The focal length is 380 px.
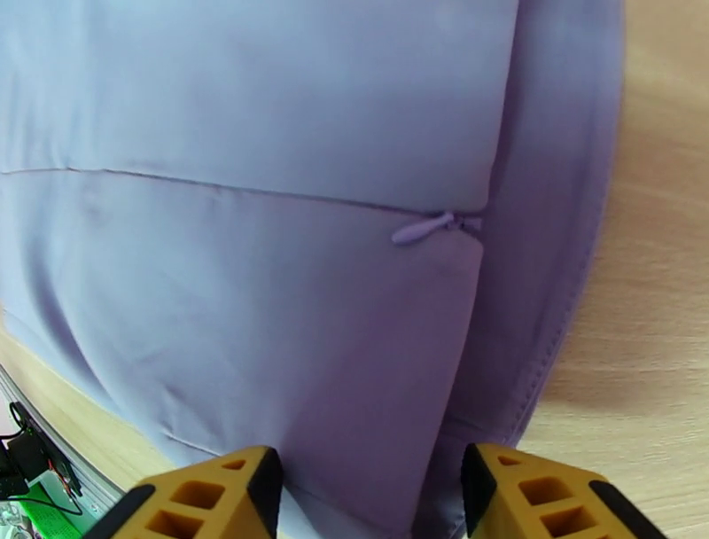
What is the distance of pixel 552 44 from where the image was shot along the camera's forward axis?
3.19 inches

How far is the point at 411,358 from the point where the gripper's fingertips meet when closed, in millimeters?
31

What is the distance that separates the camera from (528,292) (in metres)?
0.10

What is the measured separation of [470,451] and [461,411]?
1.07 inches

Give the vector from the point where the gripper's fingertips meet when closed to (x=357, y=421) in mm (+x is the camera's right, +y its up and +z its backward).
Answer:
(-5, 7, -15)

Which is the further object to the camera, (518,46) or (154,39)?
(154,39)

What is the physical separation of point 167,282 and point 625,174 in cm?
16.4

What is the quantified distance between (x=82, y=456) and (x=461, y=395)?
0.37 m

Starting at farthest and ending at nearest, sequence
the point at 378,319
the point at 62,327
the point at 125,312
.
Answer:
the point at 62,327 > the point at 125,312 > the point at 378,319

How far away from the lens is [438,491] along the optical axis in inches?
4.37

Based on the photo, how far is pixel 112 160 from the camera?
5.33 inches

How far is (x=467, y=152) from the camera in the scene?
0.10m

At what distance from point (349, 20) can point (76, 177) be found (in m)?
0.16

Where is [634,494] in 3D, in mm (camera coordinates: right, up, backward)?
(112, -90, -101)

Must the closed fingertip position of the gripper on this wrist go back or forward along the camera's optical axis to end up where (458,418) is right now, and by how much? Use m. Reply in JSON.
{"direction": "forward", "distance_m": 0.023}

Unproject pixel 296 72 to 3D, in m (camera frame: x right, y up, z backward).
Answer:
(-0.022, 0.065, -0.103)

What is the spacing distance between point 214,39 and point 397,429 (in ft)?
0.48

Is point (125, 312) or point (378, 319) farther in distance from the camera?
point (125, 312)

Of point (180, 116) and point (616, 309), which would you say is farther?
point (180, 116)

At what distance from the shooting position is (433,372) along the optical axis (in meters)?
0.10

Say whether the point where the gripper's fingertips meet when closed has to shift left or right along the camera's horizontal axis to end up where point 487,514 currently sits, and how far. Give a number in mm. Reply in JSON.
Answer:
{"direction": "right", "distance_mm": 25}

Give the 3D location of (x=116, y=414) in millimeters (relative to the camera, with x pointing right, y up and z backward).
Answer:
(-159, -86, -184)

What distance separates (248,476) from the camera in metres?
0.07

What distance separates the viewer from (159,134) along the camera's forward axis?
0.405ft

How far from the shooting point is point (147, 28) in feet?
0.38

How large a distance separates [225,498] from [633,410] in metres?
0.13

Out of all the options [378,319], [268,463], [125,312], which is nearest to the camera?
[268,463]
